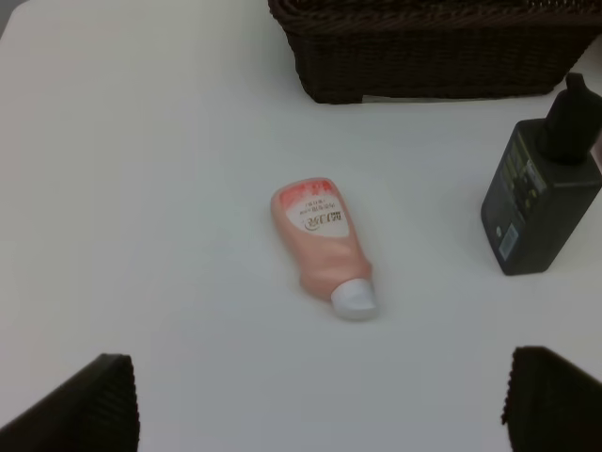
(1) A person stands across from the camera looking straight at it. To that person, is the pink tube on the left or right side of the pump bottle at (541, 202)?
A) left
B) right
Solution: B
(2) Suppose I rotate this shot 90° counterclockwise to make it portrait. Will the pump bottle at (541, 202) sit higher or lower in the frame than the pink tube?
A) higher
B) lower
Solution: A
